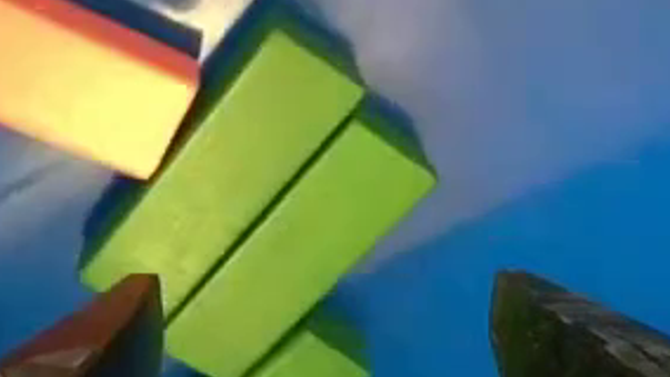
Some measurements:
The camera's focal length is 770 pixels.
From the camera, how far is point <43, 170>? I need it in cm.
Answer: About 16.8 cm
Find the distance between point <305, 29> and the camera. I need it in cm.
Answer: About 15.9 cm
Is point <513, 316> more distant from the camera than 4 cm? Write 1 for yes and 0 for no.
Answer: 1
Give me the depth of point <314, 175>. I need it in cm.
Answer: About 15.9 cm
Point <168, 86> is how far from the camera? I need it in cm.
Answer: About 14.6 cm
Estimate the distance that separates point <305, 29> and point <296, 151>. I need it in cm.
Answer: About 2.6 cm
